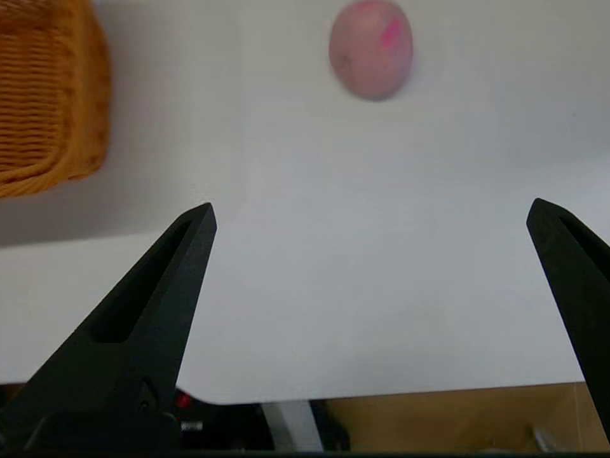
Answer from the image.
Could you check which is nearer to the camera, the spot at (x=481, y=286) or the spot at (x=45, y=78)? the spot at (x=481, y=286)
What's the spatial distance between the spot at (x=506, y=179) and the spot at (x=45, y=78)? ~0.374 m
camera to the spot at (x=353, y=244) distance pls ~0.306 m
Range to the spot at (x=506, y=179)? ~0.301 m
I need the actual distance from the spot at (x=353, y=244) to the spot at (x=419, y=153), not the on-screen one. ~0.087 m
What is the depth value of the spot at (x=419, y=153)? ~0.310 m
